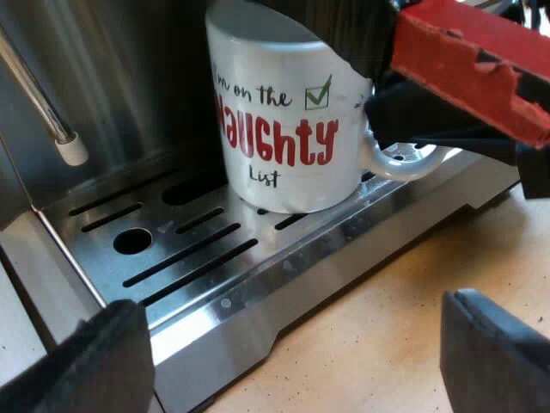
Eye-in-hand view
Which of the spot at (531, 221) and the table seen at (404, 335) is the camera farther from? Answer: spot at (531, 221)
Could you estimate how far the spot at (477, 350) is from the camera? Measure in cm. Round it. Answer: 10
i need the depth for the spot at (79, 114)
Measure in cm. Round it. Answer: 27
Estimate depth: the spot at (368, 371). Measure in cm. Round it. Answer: 28
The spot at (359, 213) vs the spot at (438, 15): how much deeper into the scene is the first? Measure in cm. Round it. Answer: 16
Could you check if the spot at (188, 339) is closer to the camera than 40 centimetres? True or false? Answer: True
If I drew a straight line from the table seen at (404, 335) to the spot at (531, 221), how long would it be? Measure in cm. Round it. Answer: 14
